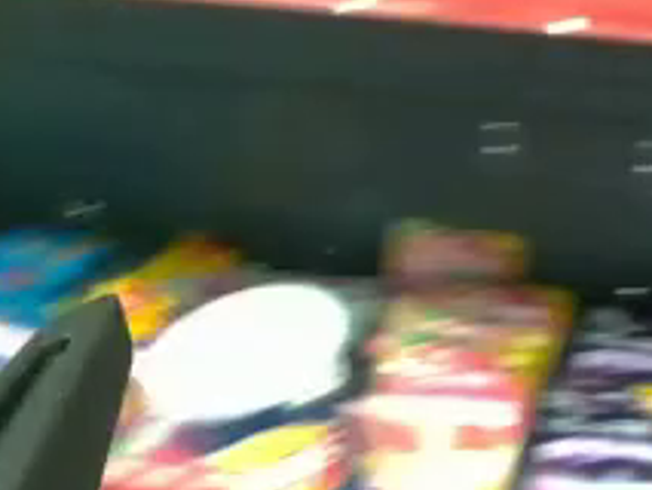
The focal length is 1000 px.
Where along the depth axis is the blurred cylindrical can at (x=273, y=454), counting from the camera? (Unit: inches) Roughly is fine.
That's 15 inches.
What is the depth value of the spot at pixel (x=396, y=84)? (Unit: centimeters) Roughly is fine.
That's 80 centimeters.
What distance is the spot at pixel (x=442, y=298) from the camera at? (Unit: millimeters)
That's 828 millimeters.
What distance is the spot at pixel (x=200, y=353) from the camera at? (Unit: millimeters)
386 millimeters from the camera.
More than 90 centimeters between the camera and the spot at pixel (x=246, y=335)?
No.
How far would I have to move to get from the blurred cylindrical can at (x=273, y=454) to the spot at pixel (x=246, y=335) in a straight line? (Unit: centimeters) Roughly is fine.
Straight line: 5 centimeters.
